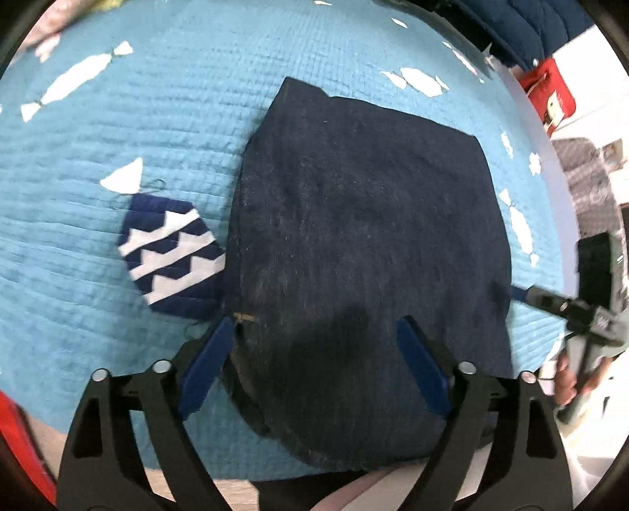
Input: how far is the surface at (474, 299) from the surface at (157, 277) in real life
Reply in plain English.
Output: I get 244mm.
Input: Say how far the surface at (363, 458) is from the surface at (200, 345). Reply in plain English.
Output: Just about 143mm.
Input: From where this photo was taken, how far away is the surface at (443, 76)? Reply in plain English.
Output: 324mm, roughly.
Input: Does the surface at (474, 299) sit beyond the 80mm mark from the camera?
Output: yes
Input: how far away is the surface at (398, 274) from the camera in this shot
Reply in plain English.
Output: Depth: 159mm.
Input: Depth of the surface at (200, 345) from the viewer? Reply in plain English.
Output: It's 82mm away.
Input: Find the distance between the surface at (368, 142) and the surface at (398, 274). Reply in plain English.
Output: Somewhere around 106mm.
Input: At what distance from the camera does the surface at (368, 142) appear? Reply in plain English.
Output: Around 178mm.
